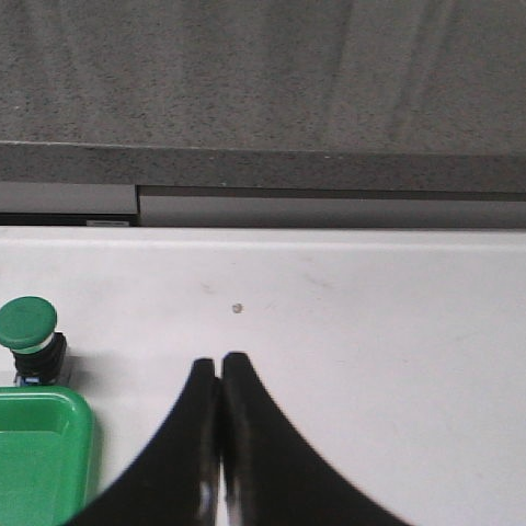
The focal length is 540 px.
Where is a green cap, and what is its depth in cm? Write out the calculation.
Location: (26, 320)
Edge pixels: (10, 349), (39, 297)
Apparent size = sqrt((39 - 10)^2 + (349 - 297)^2) = 60 px
Real size ≈ 3.8 cm
Distance from the camera = focal length * real size / apparent size = 540 * 3.8 / 60 = 34.2 cm
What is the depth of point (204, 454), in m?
0.077
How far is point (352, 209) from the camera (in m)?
0.509
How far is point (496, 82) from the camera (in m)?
0.536
